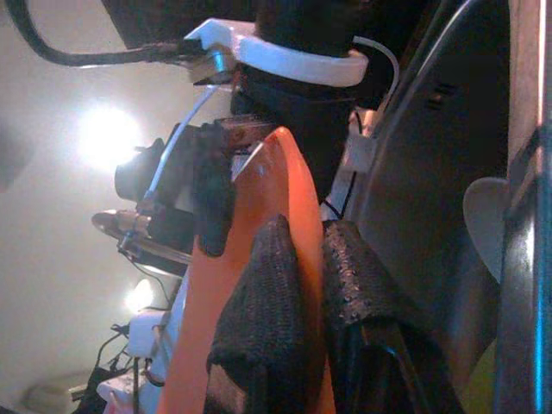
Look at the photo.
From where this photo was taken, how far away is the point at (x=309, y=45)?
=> 140 millimeters
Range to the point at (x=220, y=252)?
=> 168 millimeters
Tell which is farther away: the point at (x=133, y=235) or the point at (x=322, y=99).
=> the point at (x=133, y=235)
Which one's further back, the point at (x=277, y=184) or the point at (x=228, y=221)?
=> the point at (x=228, y=221)
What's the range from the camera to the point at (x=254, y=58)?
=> 147 millimeters
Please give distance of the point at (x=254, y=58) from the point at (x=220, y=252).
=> 89 millimeters
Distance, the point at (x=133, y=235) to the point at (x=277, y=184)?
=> 300 millimeters
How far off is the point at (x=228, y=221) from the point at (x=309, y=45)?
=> 84 millimeters
